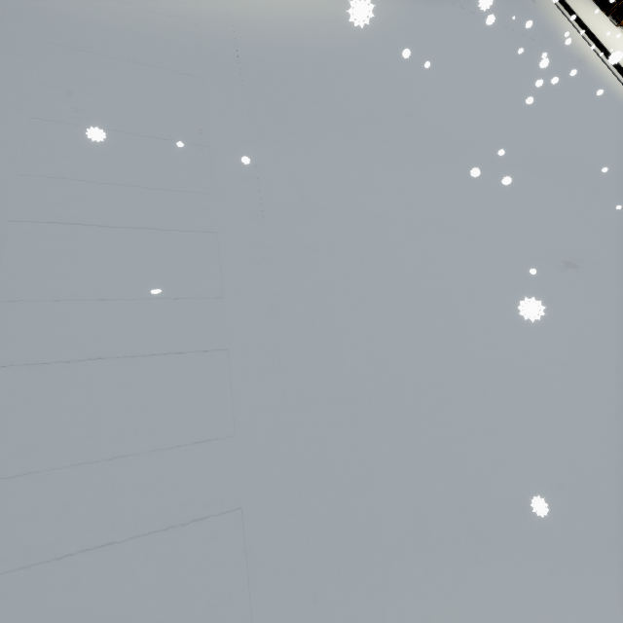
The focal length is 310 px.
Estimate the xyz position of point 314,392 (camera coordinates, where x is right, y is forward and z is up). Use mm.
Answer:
(36, 3258, -850)

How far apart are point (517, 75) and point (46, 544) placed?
555 inches

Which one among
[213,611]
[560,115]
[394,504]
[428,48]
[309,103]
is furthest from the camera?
[560,115]

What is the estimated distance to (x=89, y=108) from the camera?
3.76m

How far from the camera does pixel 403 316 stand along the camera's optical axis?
13.4 ft

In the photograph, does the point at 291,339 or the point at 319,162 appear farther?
the point at 319,162

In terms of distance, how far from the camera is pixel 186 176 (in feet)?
12.5

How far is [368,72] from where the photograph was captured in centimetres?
645

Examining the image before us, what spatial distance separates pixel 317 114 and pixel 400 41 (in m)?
4.55

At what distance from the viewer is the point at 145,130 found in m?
3.90

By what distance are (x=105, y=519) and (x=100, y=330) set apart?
150 cm

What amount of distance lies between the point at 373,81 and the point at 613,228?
6.59 m

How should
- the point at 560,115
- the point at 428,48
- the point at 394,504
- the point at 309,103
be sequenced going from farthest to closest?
1. the point at 560,115
2. the point at 428,48
3. the point at 309,103
4. the point at 394,504

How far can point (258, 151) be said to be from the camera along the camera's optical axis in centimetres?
441

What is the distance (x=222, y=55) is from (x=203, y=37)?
1.53 feet

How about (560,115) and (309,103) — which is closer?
(309,103)

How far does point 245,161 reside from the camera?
3.34 meters

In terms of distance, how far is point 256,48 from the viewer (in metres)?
5.45

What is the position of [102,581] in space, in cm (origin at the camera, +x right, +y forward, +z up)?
(-145, 217, -188)

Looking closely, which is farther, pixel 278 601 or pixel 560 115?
pixel 560 115

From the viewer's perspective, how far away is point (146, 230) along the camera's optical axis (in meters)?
3.35

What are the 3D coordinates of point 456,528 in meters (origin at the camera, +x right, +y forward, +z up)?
(1.47, 3.17, -2.20)

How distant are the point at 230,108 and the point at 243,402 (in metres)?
4.22
